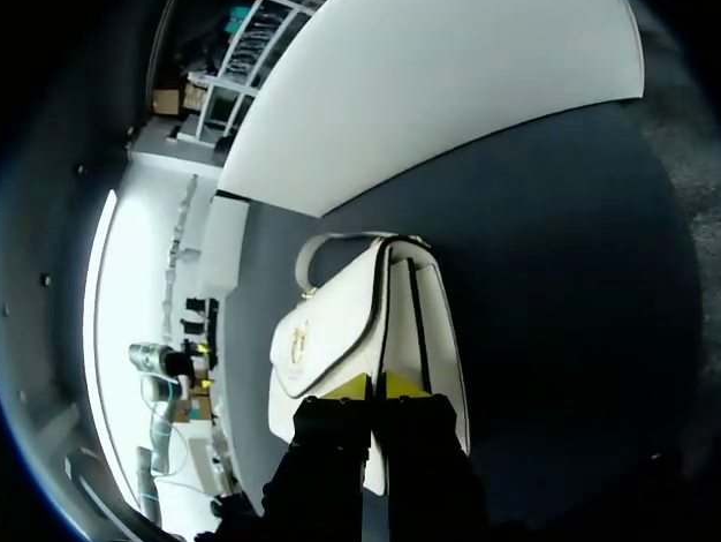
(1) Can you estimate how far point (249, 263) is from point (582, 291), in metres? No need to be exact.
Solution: 0.69 metres
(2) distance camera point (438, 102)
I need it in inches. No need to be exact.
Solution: 5 inches
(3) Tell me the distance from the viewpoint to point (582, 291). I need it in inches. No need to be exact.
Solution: 3 inches
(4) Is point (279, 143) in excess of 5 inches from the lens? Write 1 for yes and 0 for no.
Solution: 1
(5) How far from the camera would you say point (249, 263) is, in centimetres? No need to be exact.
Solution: 63 centimetres
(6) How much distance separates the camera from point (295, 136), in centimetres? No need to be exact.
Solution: 17 centimetres
